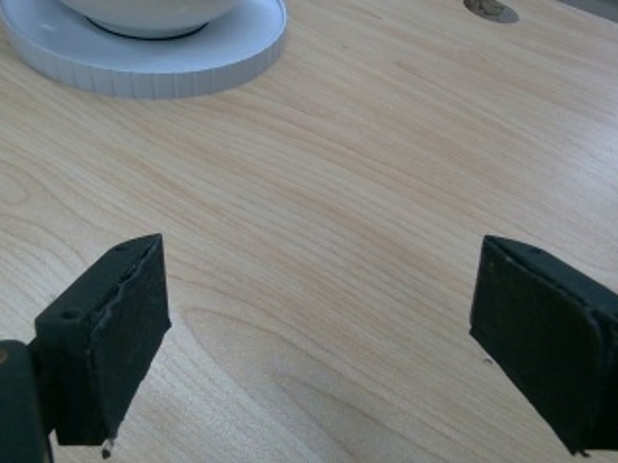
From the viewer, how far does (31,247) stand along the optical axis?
0.147m

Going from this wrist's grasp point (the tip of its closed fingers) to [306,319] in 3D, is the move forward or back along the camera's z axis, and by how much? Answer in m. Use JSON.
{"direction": "forward", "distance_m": 0.038}

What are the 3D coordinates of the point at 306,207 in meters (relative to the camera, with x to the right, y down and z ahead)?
(-0.002, -0.011, 0.186)

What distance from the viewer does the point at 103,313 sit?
0.067 metres

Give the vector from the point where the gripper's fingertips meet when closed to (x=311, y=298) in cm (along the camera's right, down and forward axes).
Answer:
(-0.1, 1.8, 4.5)

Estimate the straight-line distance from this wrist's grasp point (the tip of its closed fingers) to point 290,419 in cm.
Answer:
5.5

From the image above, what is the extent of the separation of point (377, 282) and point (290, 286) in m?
0.035

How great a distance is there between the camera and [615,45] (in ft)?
1.206

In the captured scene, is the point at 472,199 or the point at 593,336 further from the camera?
the point at 472,199

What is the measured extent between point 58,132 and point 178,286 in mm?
101

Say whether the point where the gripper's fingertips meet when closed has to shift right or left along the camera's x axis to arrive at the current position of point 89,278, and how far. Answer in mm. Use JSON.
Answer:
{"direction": "left", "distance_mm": 42}

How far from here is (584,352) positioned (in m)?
0.068

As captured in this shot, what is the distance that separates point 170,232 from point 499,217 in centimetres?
15.1

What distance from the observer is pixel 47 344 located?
2.42 inches

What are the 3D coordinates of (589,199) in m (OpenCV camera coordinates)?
(0.147, -0.017, 0.228)

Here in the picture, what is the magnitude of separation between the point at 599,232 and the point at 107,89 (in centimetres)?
25.4

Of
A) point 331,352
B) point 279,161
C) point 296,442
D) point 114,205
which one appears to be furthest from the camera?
point 279,161

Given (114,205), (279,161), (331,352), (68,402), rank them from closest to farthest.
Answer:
(68,402)
(331,352)
(114,205)
(279,161)

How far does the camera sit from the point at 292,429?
0.127 meters

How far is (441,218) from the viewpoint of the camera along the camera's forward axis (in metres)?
0.197

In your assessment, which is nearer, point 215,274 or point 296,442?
point 296,442

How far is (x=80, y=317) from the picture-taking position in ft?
0.205

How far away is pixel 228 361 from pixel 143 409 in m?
0.029

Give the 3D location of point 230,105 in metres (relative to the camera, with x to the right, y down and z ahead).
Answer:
(-0.042, -0.067, 0.221)

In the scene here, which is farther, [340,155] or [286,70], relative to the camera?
[286,70]

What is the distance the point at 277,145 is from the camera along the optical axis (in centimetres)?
20.8

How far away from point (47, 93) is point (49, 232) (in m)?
0.091
